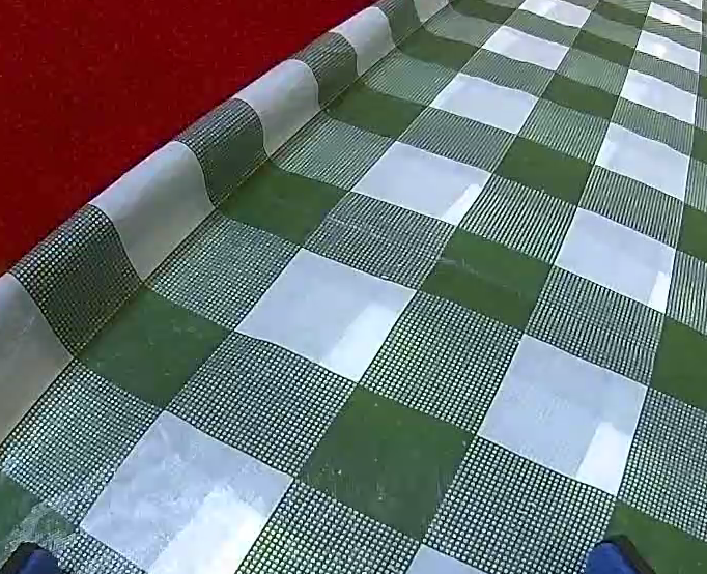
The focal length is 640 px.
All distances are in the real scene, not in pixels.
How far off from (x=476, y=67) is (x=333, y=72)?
0.210 ft

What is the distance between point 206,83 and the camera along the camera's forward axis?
0.17 m

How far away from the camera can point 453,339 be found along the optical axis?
0.477 feet

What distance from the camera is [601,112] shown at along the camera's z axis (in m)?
0.22

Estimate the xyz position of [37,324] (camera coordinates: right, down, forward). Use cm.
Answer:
(-6.9, 0.7, 12.7)

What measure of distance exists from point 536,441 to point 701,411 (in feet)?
0.15

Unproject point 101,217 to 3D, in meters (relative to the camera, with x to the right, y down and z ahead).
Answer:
(-0.059, -0.018, 0.141)

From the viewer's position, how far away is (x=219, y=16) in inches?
6.77

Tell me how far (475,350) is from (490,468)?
3.0cm

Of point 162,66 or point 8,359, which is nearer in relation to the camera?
point 8,359

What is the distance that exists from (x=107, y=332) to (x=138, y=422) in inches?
1.08

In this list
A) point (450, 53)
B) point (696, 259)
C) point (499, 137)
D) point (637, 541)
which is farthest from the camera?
point (450, 53)

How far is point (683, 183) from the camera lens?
0.19 metres

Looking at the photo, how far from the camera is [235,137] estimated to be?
0.17 m

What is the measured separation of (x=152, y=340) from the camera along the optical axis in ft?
0.47

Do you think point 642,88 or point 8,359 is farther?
point 642,88

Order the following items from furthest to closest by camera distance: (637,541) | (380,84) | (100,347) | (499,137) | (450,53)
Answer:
(450,53)
(380,84)
(499,137)
(100,347)
(637,541)

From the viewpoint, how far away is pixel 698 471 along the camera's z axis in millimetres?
122

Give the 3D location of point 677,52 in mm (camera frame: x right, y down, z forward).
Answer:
(160, -121, 272)

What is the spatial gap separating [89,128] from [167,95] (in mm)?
27

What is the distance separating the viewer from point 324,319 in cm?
14.9

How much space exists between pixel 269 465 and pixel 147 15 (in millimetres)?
117

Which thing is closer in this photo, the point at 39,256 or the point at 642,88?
the point at 39,256
